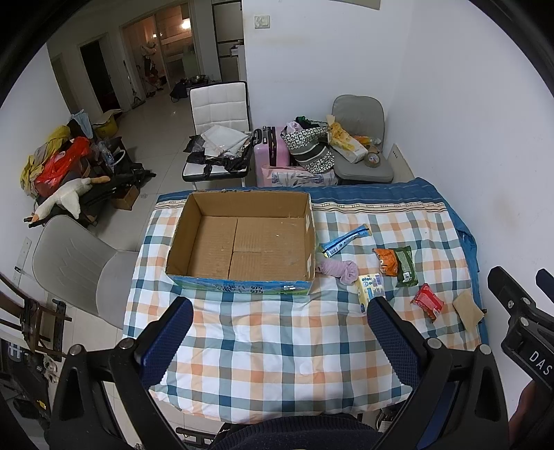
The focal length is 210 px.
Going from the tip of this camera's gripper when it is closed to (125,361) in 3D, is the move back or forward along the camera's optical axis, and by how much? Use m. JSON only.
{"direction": "back", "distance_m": 0.077}

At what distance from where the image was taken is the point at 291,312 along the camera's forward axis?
0.48 m

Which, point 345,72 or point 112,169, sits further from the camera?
point 112,169

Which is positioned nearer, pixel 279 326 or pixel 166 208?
pixel 279 326

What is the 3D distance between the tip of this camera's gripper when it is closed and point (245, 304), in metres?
0.39

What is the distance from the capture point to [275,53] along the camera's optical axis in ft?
3.03

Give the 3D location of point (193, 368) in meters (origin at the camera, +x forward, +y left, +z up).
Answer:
(0.400, 0.202, -0.313)

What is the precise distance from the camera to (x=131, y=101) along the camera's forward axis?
2.94m

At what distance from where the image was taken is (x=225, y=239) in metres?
0.59

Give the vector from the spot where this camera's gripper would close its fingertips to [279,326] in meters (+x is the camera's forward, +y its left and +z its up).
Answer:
(0.335, -0.002, -0.179)

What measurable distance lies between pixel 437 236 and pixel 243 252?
0.64 metres

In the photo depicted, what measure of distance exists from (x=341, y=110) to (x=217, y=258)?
123.0 centimetres

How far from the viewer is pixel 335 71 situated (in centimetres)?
99.9

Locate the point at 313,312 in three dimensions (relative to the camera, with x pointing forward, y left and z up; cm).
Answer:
(48.5, -8.3, -18.5)

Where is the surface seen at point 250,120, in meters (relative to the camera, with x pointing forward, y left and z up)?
(1.346, 0.202, 0.822)

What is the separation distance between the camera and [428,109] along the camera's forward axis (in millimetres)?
739

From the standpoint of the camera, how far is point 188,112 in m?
2.58

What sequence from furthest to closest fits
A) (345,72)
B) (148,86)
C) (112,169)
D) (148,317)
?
1. (148,86)
2. (112,169)
3. (345,72)
4. (148,317)

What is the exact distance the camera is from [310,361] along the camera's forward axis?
42.4 centimetres

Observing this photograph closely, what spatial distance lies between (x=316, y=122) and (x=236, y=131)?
0.55 metres

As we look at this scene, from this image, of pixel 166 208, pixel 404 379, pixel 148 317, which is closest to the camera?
pixel 404 379

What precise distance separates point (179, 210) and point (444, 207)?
3.115 feet

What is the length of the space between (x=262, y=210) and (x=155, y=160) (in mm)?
2053

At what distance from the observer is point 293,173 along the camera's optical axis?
1.28 metres

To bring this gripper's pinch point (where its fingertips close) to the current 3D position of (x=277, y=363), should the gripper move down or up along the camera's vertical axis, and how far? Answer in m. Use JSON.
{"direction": "down", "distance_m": 0.255}

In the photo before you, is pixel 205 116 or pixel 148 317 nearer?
pixel 148 317

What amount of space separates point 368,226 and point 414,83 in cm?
98.1
